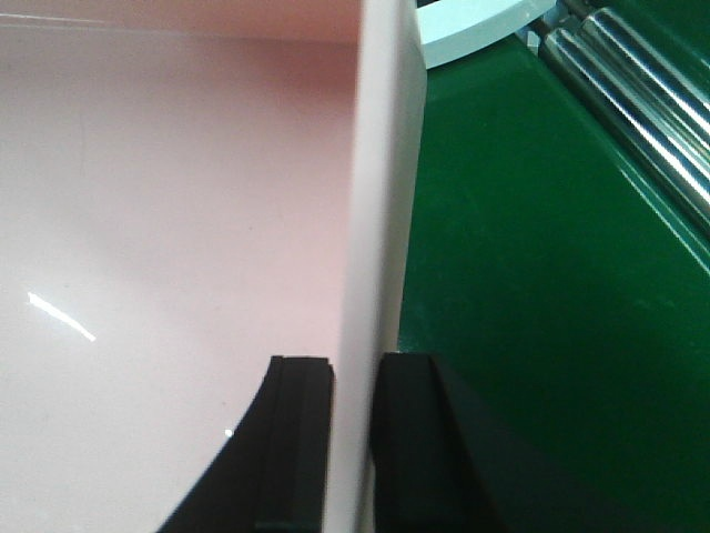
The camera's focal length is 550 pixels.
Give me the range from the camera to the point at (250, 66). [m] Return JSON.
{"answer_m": 0.217}

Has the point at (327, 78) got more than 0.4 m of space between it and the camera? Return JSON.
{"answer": false}

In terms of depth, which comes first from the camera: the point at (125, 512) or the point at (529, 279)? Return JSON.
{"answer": "point at (125, 512)"}

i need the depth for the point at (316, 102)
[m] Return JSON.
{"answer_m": 0.212}

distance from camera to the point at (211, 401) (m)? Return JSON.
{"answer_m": 0.206}

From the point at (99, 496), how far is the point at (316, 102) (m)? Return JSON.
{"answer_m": 0.168}

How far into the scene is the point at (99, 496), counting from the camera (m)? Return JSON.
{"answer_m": 0.204}

